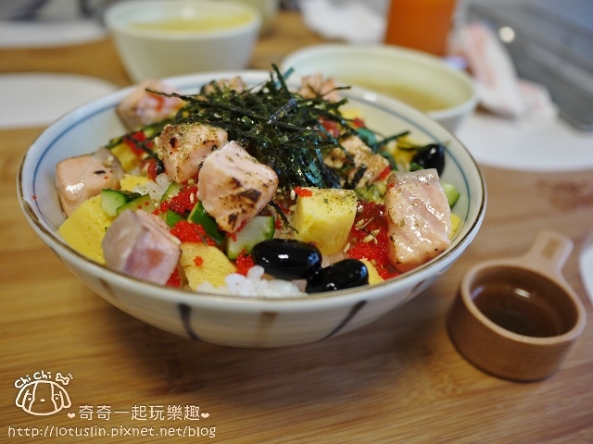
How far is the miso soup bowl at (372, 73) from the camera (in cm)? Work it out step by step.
Opposite edges: (299, 49), (474, 110)
Physical span ~ 12.7 cm
Span in pixels = sqrt((474 - 299)**2 + (110 - 49)**2) = 185 px
Focal length ~ 480 px
Distance from the camera = focal length * physical span / span in pixels = 480 * 12.7 / 185 = 33.0 cm
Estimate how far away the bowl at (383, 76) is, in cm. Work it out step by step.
Opposite edges: (299, 49), (474, 110)
Physical span ~ 12.7 cm
Span in pixels = sqrt((474 - 299)**2 + (110 - 49)**2) = 185 px
Distance from the camera = focal length * physical span / span in pixels = 480 * 12.7 / 185 = 33.0 cm
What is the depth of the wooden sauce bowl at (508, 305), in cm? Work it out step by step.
Opposite edges: (543, 231), (543, 379)
Physical span ~ 7.2 cm
Span in pixels = 379 - 231 = 148 px
Distance from the camera = focal length * physical span / span in pixels = 480 * 7.2 / 148 = 23.4 cm
